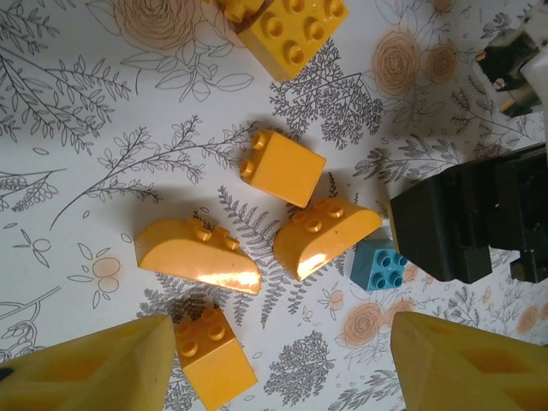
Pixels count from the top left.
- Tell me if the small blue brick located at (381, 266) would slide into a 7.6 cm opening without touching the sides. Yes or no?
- yes
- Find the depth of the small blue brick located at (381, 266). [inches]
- 8.9 in
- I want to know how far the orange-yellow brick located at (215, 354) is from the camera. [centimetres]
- 17.6 cm
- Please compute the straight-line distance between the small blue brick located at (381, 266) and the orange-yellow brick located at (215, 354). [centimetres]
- 12.2 cm
